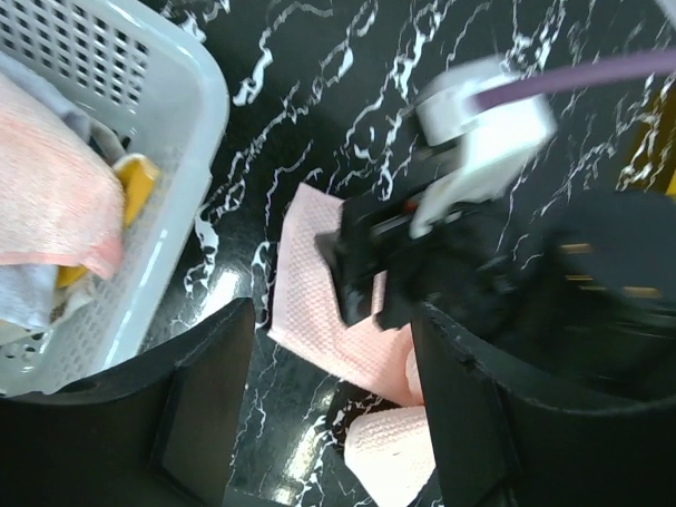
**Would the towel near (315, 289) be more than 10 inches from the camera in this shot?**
Yep.

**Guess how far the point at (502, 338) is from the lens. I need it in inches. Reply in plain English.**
About 7.1 inches.

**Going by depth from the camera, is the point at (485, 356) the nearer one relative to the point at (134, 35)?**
Yep.

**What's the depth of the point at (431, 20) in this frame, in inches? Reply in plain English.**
Close to 16.0 inches.

